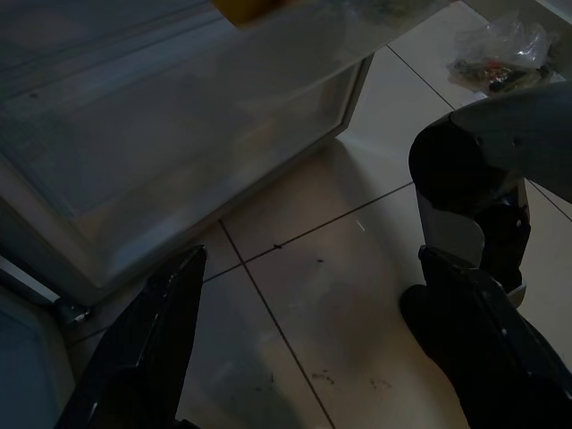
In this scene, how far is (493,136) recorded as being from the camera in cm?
27.6

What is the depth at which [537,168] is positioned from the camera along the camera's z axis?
252mm

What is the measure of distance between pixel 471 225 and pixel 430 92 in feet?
1.770

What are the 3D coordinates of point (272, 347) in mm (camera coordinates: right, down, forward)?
(-24, 201, 548)

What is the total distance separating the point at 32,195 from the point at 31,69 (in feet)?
0.319

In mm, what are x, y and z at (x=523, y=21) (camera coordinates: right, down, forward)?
(603, -499, 908)

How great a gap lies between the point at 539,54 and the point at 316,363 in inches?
33.76

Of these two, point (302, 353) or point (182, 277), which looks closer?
point (182, 277)

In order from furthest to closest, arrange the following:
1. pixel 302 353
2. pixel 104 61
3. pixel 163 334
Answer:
pixel 302 353, pixel 104 61, pixel 163 334

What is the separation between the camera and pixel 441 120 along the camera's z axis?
33.0 centimetres

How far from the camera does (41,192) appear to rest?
25.9 centimetres

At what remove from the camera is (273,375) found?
1.745 feet

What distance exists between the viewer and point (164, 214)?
490 mm

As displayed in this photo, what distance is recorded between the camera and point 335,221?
664mm

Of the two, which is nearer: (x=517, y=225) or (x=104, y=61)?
(x=104, y=61)

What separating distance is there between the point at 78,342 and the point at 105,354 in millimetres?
497

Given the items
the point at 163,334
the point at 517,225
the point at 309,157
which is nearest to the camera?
the point at 163,334

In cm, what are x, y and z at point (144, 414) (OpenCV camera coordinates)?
(-2.9, 3.9, 7.0)

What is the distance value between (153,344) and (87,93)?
0.675 ft

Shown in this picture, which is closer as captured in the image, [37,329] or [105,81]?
[105,81]

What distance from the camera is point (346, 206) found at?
26.64 inches

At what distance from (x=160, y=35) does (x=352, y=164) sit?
52.4 centimetres

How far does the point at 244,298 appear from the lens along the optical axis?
57.4 cm
